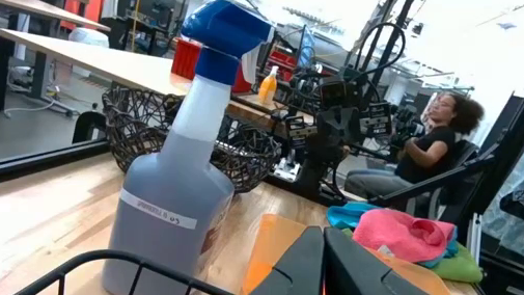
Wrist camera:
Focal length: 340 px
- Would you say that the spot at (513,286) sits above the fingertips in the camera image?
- No.
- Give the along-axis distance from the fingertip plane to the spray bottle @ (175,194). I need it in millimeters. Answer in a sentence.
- Only counting the approach direction, the spray bottle @ (175,194) is forward of the fingertip plane by 158 mm.
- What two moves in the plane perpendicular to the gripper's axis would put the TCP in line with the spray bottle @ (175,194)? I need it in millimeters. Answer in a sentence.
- To center the spray bottle @ (175,194) on the tool axis, the gripper moves 108 mm left and 45 mm down.
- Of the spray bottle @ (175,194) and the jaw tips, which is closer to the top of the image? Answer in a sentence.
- The spray bottle @ (175,194) is closer to the top edge than the jaw tips.
